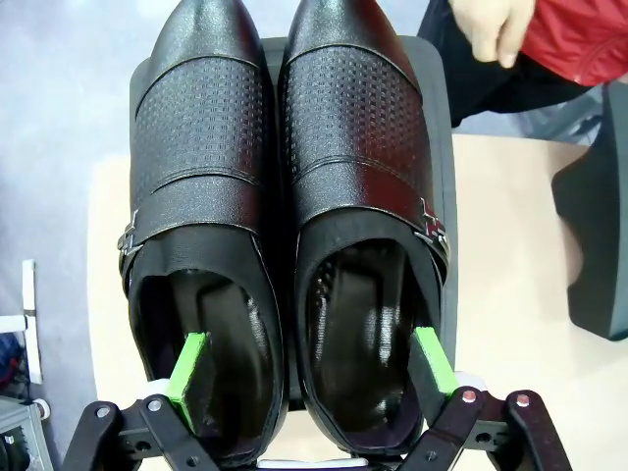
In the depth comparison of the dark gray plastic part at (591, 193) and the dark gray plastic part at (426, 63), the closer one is the dark gray plastic part at (426, 63).
